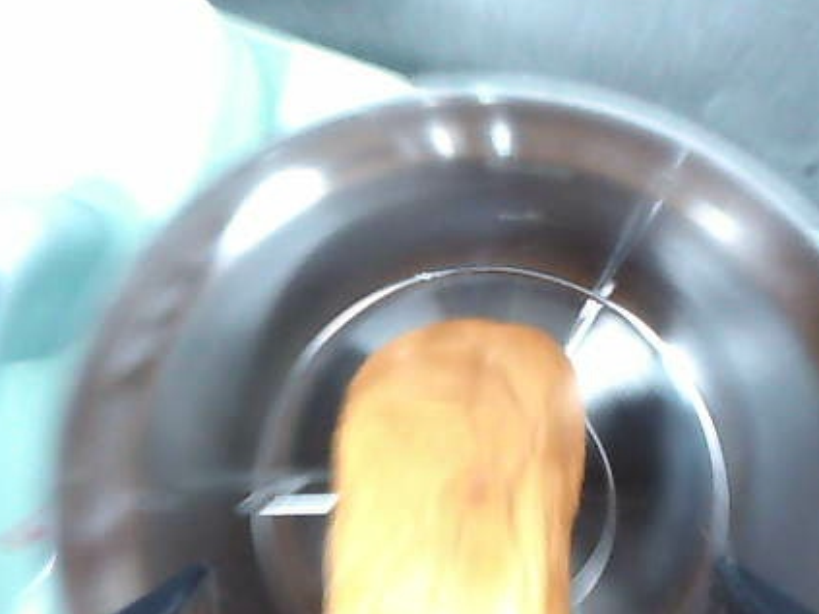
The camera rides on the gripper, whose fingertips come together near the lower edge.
Please estimate how far the orange-brown potato @ (452, 551) lies ahead of the gripper tips along its pointing axis. Tell me briefly. -> 3 centimetres ahead.
